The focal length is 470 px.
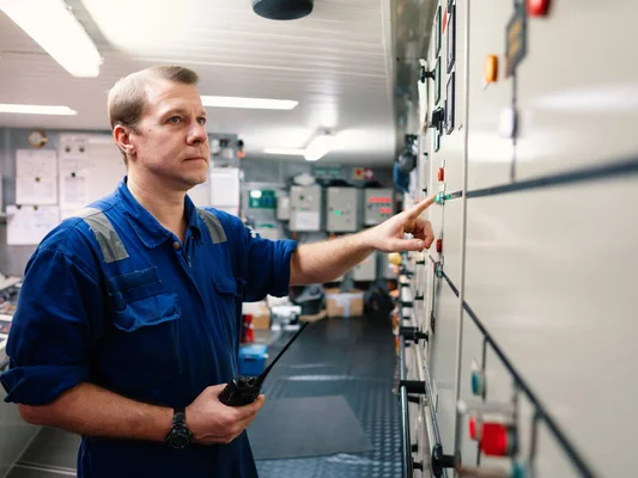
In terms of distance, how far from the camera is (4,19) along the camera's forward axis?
6.67 feet

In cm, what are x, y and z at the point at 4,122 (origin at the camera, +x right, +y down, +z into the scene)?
(-297, -110, 434)

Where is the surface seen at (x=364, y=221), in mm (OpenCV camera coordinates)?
(820, -314, 8437)

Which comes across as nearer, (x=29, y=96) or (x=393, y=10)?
(x=393, y=10)

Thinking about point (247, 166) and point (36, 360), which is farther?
point (247, 166)

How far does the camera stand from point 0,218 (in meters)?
4.55

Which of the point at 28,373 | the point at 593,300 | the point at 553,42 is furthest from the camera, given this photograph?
the point at 28,373

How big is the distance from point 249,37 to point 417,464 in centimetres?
209

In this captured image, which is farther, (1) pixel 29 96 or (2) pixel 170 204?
(1) pixel 29 96

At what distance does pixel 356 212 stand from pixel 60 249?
715 centimetres

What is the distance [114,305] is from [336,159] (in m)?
6.67

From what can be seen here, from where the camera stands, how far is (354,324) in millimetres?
7351

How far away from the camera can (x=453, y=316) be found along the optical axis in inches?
45.2

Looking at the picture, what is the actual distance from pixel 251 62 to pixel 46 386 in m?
2.12

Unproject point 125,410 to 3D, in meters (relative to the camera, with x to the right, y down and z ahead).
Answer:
(-0.51, 0.45, 1.22)

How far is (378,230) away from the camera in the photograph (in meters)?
1.41

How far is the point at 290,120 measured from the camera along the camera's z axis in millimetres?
4430

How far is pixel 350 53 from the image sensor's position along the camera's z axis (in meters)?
2.53

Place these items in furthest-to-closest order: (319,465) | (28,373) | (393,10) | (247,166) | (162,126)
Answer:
(247,166) → (319,465) → (393,10) → (162,126) → (28,373)

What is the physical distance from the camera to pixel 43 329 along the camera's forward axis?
45.3 inches

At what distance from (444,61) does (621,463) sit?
1.38 m

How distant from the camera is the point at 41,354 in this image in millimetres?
1153

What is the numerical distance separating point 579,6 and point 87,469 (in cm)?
156
